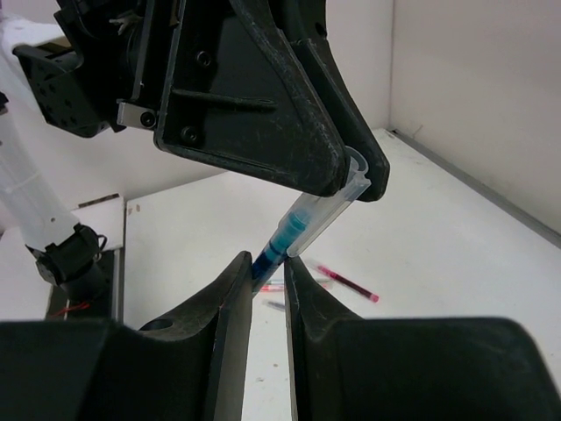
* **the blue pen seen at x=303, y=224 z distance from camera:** 12 centimetres
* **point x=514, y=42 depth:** 56 centimetres
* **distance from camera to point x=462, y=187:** 71 centimetres
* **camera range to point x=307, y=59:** 13 centimetres
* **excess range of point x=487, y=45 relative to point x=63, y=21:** 40 centimetres
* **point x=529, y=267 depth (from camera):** 53 centimetres
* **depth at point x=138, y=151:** 80 centimetres
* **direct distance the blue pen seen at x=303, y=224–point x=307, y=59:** 6 centimetres
